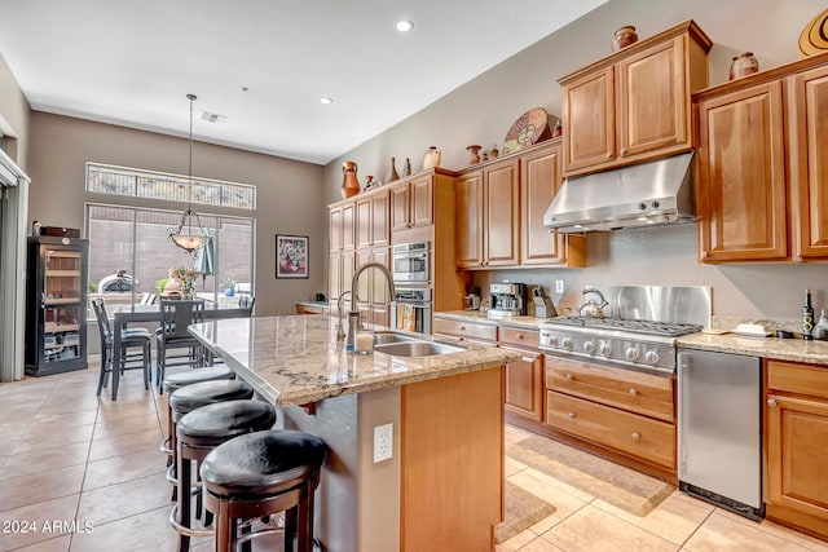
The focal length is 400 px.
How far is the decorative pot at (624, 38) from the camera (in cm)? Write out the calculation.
Edges: (624, 25), (624, 48)
Actual span ≈ 16.0 cm
Apparent span = 48 - 25 = 23 px
Distance from the camera = focal length · actual span / apparent span = 400 · 16.0 / 23 = 278.3 cm
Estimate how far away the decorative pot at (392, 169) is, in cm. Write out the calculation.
Edges: (394, 157), (389, 182)
Actual span ≈ 32.2 cm
Apparent span = √((394 - 389)² + (182 - 157)²) = 25 px
Distance from the camera = focal length · actual span / apparent span = 400 · 32.2 / 25 = 515.2 cm
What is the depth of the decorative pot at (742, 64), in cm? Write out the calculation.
Edges: (730, 66), (759, 66)
Actual span ≈ 17.2 cm
Apparent span = 759 - 730 = 29 px
Distance from the camera = focal length · actual span / apparent span = 400 · 17.2 / 29 = 237.2 cm
